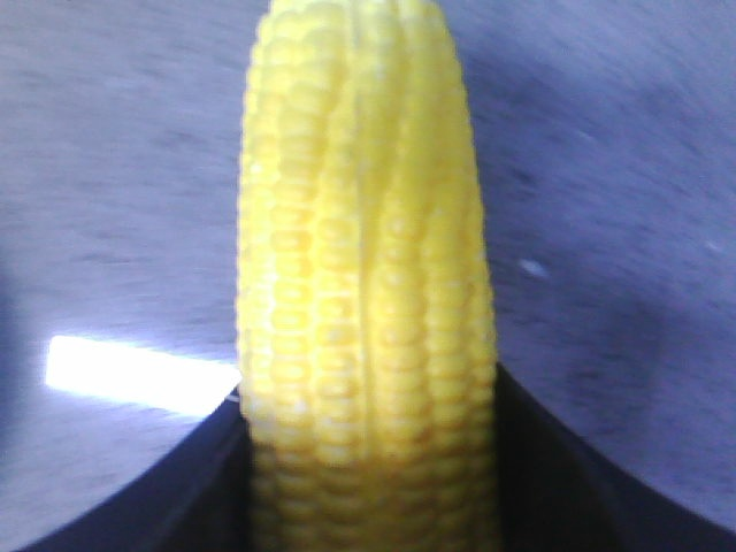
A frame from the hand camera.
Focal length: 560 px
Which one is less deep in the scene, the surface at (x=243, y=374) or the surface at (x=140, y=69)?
The surface at (x=243, y=374)
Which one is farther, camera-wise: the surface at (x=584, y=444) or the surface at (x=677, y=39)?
The surface at (x=677, y=39)
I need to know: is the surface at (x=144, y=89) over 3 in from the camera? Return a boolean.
True
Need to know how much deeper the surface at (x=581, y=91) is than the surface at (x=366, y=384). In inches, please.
4.5 in
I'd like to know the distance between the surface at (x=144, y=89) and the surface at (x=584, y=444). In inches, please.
7.2 in
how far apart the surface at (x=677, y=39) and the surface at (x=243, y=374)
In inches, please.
7.5 in
